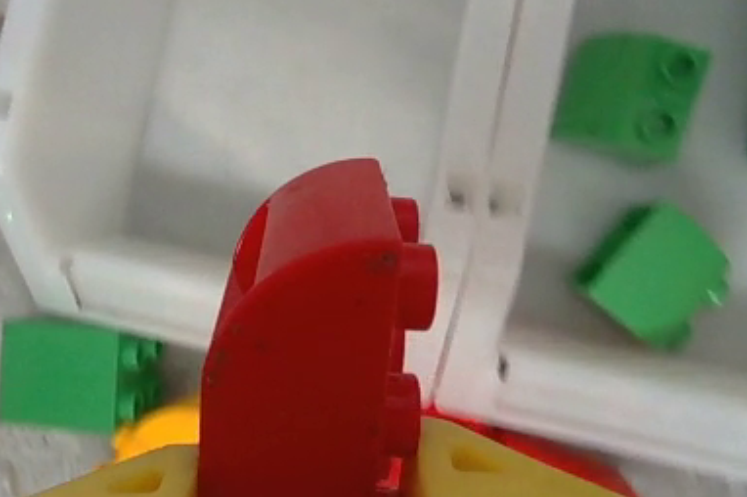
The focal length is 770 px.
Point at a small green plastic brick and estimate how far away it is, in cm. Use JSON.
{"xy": [659, 271], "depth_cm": 20.1}
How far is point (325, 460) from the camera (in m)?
0.078
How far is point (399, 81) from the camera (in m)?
0.245
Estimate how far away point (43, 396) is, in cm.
22.9
